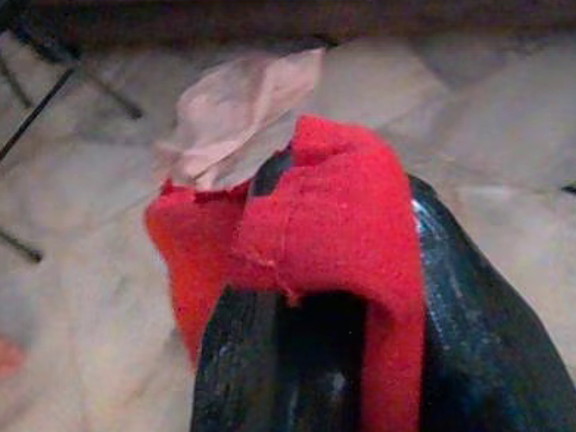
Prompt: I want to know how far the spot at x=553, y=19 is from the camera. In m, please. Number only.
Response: 0.963

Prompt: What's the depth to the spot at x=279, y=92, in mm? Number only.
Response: 1146

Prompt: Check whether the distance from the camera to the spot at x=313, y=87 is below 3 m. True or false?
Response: true

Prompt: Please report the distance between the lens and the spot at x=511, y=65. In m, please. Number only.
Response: 1.050

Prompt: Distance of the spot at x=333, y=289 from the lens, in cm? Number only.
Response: 6.1

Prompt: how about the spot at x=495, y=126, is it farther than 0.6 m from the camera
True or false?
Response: true

